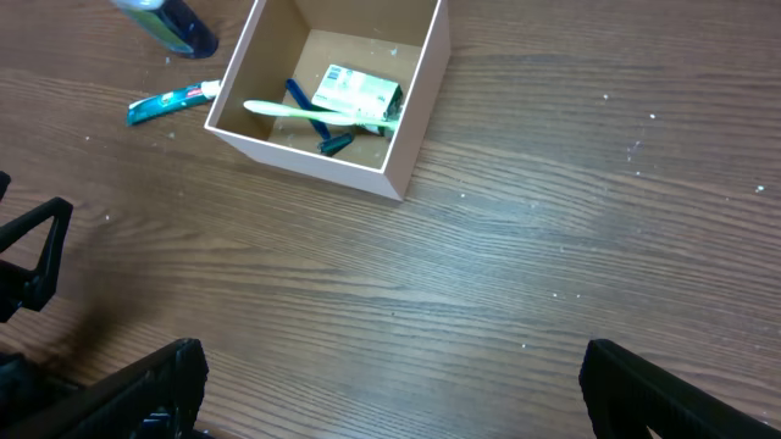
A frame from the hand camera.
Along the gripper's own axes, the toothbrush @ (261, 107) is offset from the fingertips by 13 cm to the left, 0 cm up and 35 cm forward.
